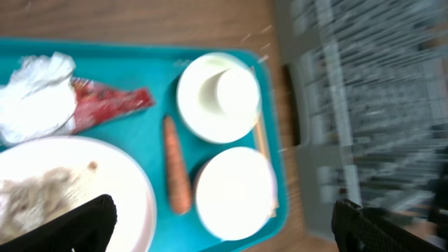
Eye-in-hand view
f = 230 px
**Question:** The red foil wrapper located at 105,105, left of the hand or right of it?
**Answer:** left

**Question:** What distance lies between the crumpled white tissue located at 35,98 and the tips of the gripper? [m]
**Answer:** 0.23 meters

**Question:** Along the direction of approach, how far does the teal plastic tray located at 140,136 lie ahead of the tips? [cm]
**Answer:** 19 centimeters

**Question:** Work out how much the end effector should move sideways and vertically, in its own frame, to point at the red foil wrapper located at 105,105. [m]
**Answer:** left by 0.14 meters; down by 0.02 meters

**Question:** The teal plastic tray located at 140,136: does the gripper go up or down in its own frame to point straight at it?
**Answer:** down

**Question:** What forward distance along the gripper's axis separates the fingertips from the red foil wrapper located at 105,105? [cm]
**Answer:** 18 centimeters

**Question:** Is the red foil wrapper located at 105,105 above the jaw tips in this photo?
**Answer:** yes

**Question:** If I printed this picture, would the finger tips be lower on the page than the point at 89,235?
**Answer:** no

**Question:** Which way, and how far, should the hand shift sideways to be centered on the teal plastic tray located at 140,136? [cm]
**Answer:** left by 11 centimeters

